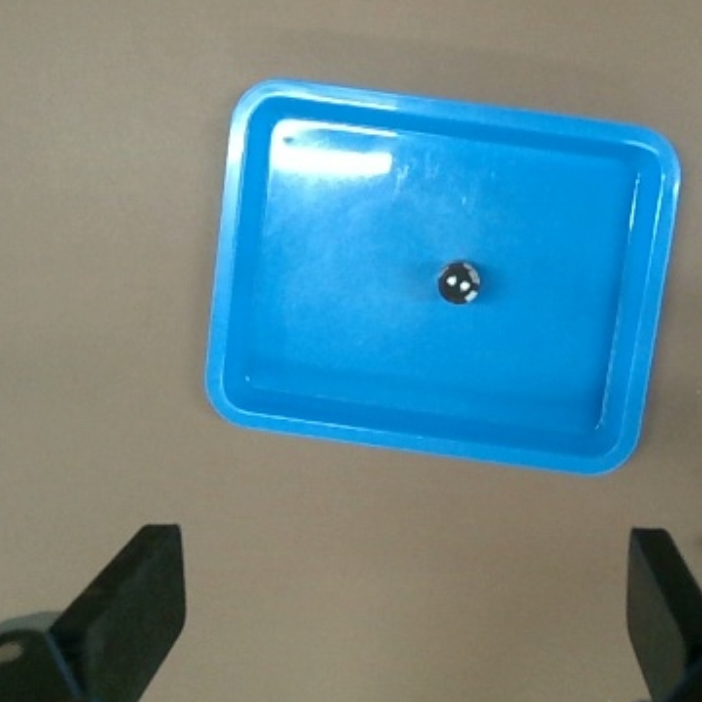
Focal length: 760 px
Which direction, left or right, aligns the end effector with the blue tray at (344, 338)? Left
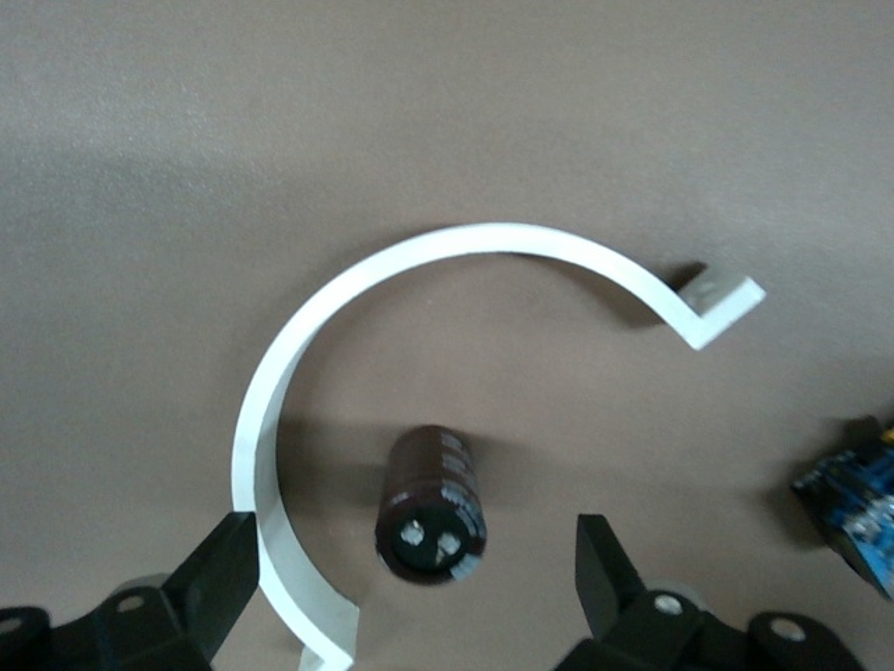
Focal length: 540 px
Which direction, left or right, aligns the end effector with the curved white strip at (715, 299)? Right
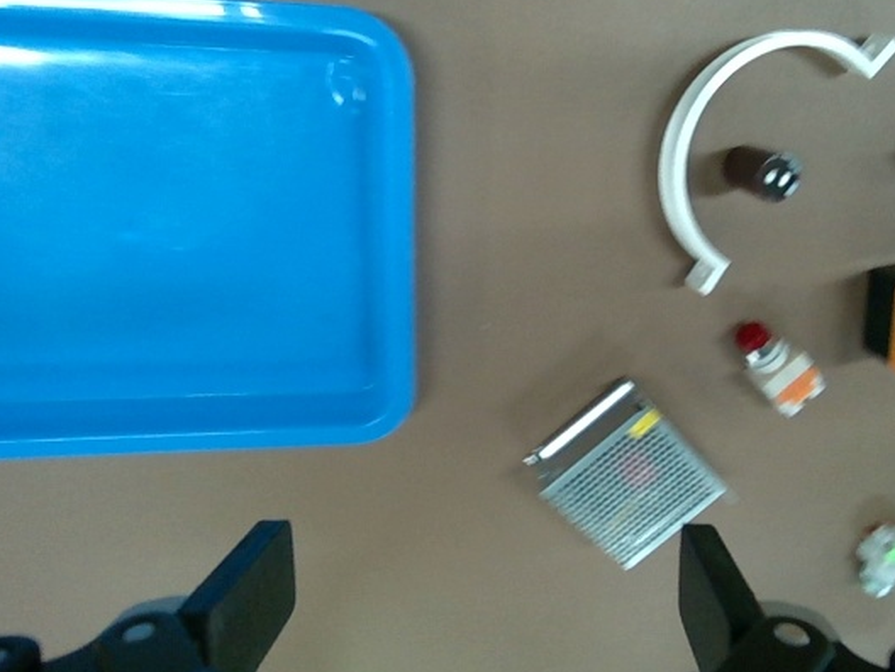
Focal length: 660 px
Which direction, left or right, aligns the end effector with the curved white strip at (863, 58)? Right
